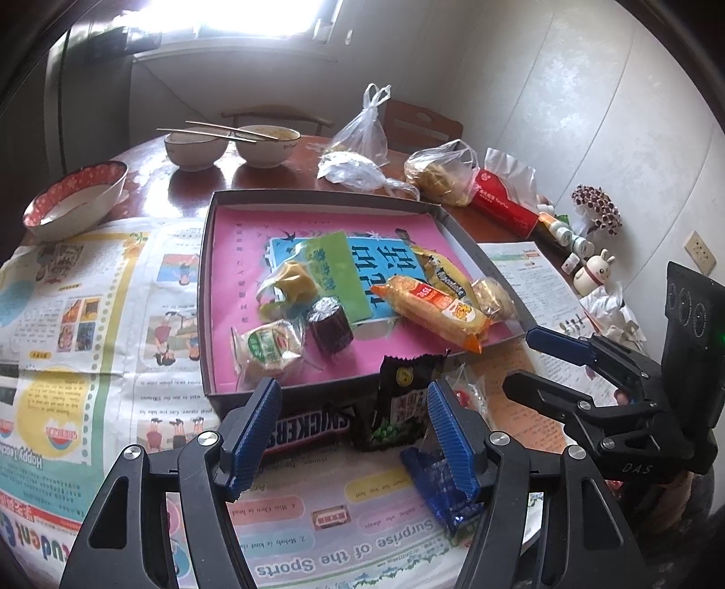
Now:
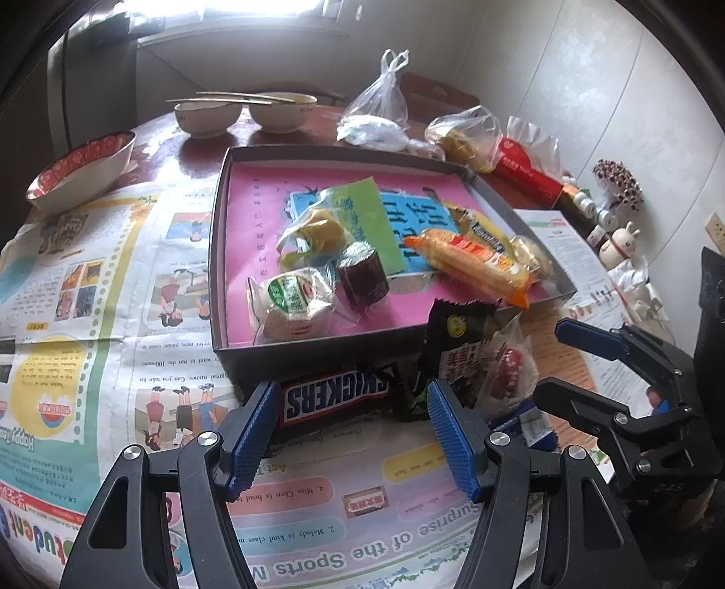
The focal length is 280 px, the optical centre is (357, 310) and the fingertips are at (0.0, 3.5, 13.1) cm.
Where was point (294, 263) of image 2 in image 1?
[272, 312]
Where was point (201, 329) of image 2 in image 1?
[192, 369]
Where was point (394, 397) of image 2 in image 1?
[355, 431]
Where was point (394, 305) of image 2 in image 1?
[358, 351]
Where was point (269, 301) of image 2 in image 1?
[249, 352]
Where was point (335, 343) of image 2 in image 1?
[303, 390]
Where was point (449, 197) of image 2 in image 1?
[420, 238]
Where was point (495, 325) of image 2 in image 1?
[444, 372]
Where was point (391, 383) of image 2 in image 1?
[352, 420]
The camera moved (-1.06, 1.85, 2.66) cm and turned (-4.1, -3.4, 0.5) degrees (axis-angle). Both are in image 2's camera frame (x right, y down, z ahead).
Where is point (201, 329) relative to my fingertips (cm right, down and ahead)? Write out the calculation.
In image 1: (192, 369)
Lens distortion: too large to triangulate
Depth by eye ≈ 15.2 cm
Right of the camera ≈ -9.5 cm
Down from the camera ≈ 1.2 cm
From the fingertips = (right, down, depth) - fingertips = (-9.5, 1.2, 15.2) - (0.0, 3.5, 13.1) = (-9.5, -2.3, 2.1) cm
Between the fingers? no
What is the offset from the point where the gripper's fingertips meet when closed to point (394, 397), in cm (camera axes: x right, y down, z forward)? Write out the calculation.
In image 1: (355, 431)
Lens distortion: too large to triangulate
Depth by eye ≈ 14.1 cm
Right of the camera ≈ 2.0 cm
Down from the camera ≈ 4.6 cm
From the fingertips = (right, down, depth) - fingertips = (2.0, 4.6, 14.1) - (0.0, 3.5, 13.1) = (2.0, 1.1, 1.0) cm
Between the fingers? maybe
